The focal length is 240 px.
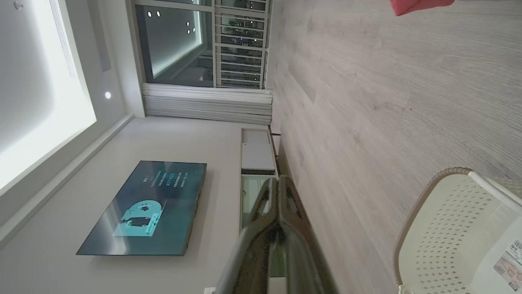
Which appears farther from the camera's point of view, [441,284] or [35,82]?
[35,82]

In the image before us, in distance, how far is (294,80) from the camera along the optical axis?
2355 mm

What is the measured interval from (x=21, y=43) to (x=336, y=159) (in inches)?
136.90

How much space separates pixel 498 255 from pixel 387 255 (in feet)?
1.32

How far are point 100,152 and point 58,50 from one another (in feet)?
4.54

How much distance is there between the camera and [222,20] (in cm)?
392.2

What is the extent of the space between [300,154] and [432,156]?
1413mm

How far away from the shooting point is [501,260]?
401mm

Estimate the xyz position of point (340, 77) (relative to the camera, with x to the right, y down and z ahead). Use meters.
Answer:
(0.423, -0.370, 1.237)

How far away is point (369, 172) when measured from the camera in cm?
91.4

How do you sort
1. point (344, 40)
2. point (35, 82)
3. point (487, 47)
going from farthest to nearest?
point (35, 82), point (344, 40), point (487, 47)

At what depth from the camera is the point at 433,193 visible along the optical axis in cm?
43.5

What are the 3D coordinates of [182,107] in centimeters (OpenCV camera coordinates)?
(-131.5, -67.3, 406.0)

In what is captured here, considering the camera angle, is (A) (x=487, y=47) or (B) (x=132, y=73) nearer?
(A) (x=487, y=47)

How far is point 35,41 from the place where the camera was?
273.4 centimetres

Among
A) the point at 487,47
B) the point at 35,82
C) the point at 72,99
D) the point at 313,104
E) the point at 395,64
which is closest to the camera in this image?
the point at 487,47

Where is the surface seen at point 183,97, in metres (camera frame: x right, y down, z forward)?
(-1.265, -0.825, 3.975)

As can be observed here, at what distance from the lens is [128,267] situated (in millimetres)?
1712

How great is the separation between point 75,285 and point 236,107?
2977 millimetres

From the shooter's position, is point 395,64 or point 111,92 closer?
point 395,64

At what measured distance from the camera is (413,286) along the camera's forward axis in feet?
1.56

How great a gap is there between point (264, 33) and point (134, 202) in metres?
3.19

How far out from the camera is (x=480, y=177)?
0.33 meters
